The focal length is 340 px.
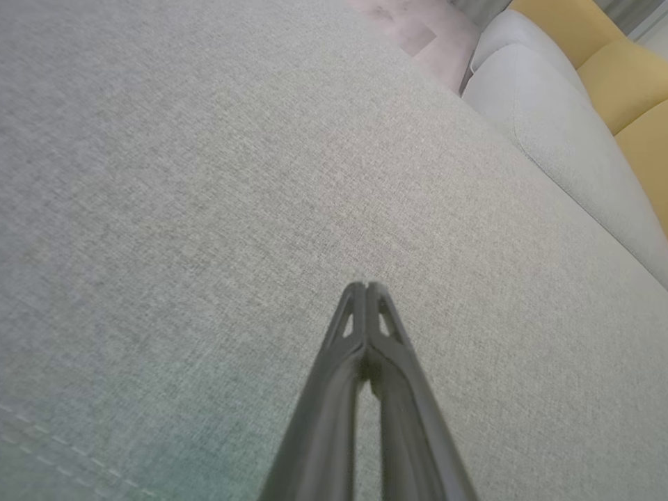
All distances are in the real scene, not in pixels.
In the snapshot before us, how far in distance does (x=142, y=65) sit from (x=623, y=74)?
2.215 m

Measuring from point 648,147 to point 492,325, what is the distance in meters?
1.431

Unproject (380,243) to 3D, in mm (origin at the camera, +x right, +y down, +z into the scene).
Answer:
(25, -4, 179)

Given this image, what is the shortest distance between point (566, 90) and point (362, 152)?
1.136m

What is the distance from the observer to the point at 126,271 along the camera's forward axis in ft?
0.415

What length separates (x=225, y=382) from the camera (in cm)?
12.3

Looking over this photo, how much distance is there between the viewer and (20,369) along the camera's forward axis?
0.343 feet

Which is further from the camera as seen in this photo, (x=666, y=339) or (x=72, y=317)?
(x=666, y=339)

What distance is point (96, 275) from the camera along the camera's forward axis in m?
0.122

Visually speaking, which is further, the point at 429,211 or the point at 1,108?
the point at 429,211

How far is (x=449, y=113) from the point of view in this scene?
1.043 ft

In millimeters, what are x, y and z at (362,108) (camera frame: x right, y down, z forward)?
(20, -98, 238)

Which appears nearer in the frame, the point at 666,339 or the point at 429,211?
the point at 429,211

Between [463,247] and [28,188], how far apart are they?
206 mm

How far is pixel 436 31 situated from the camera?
81.63 inches

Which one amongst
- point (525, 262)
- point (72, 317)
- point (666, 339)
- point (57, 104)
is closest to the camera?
point (72, 317)

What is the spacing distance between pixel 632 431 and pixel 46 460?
0.300m

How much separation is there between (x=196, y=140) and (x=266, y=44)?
0.359 feet

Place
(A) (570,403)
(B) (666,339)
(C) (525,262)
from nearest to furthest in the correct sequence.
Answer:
(A) (570,403)
(C) (525,262)
(B) (666,339)

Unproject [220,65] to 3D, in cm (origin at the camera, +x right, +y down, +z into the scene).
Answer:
(-6.3, -10.3, 19.7)

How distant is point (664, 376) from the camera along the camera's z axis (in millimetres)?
245

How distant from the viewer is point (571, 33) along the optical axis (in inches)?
82.31

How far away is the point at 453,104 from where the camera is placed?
344 millimetres
